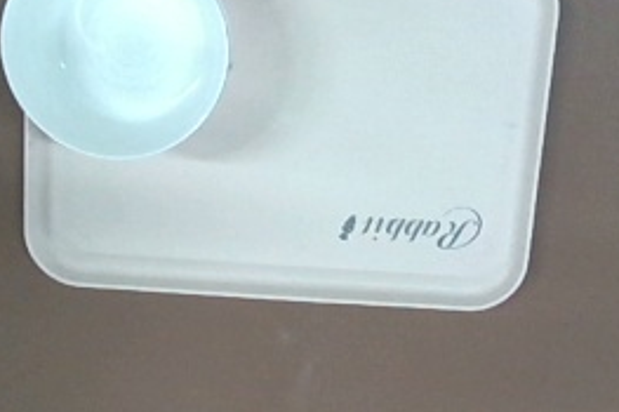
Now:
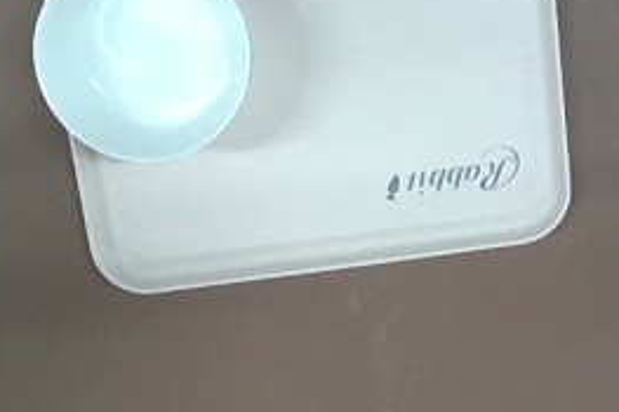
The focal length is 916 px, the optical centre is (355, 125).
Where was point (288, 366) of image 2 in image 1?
[205, 385]
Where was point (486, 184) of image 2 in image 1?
[443, 243]
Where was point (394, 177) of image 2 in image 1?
[351, 217]
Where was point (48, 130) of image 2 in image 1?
[3, 102]
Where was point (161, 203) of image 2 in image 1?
[107, 197]
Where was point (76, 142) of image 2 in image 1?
[30, 122]
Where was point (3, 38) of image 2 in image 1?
out of view
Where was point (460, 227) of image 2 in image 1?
[407, 280]
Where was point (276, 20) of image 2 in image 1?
[262, 34]
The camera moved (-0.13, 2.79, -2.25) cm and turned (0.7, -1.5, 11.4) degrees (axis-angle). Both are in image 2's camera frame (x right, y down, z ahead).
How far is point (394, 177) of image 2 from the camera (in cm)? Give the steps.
Same point in image 1: (351, 217)
Lens distortion: small
Without the rotation = (351, 217) rotated by (-0.7, 1.5, -11.4) degrees = (394, 225)
Parallax in y = 225 − 177 = 48 px
Pixels from centre = 225 − 125 = 100 px
Depth = (focal length × move down − pixels from centre × move ahead) / parallax = (916 × 2.79 − 100 × (-2.25)) / 48 = (2555.64 − (-225)) / 48 = 2780.64 / 48 = 57.9 cm
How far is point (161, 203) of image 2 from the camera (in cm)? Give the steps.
Same point in image 1: (107, 197)
Lens distortion: small
Without the rotation = (107, 197) rotated by (-0.7, 1.5, -11.4) degrees = (152, 253)
Parallax in y = 253 − 203 = 50 px
Pixels from centre = 253 − 125 = 128 px
Depth = (focal length × move down − pixels from centre × move ahead) / parallax = (916 × 2.79 − 128 × (-2.25)) / 50 = (2555.64 − (-288)) / 50 = 2843.64 / 50 = 56.9 cm
